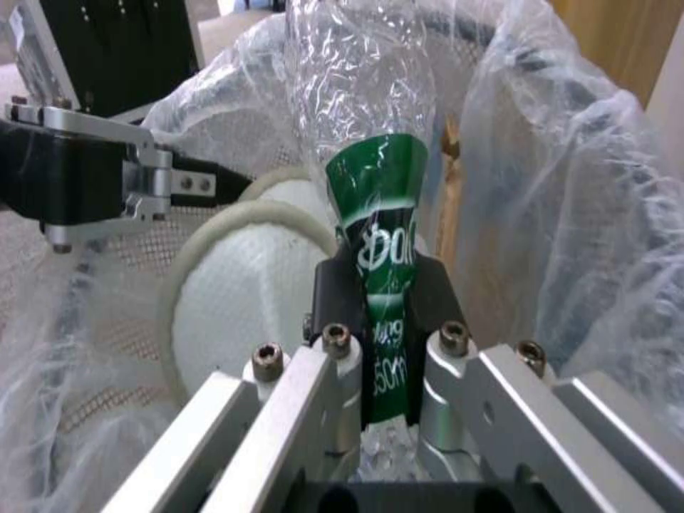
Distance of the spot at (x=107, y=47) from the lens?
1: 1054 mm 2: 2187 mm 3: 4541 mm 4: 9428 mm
1

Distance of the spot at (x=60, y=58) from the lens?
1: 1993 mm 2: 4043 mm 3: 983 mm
3

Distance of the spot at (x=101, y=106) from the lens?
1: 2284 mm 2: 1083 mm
2

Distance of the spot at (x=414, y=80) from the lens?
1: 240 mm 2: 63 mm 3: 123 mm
3

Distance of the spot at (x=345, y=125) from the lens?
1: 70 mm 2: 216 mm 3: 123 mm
3

